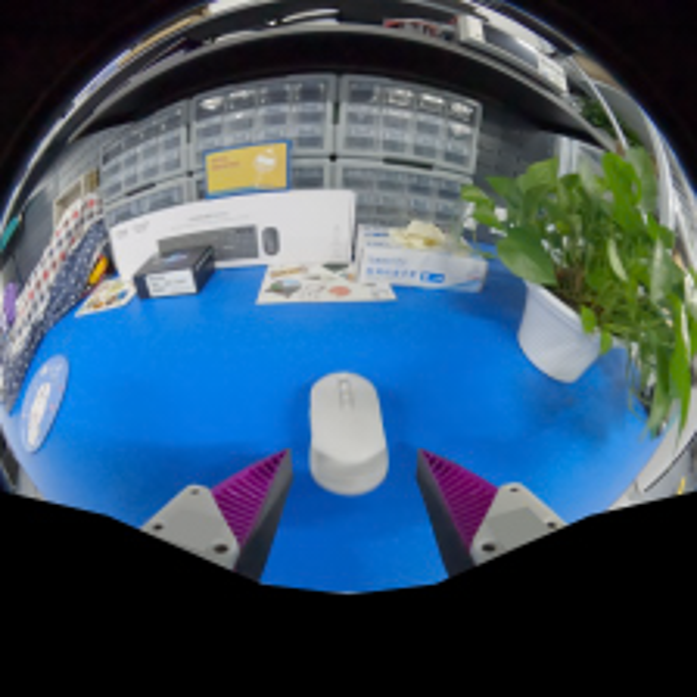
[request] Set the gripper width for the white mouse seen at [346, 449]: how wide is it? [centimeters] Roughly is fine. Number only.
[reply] 6
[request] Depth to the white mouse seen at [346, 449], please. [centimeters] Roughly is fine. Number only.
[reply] 19
